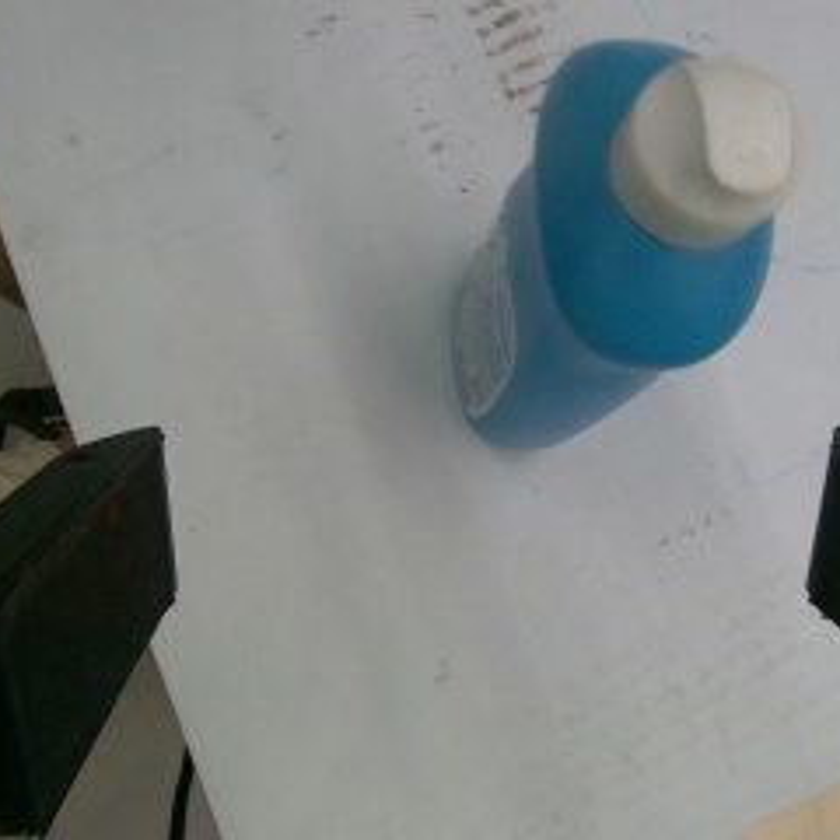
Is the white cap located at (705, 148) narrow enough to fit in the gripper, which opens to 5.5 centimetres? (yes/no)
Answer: Yes.
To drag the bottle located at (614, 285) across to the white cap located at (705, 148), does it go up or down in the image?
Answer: Up.
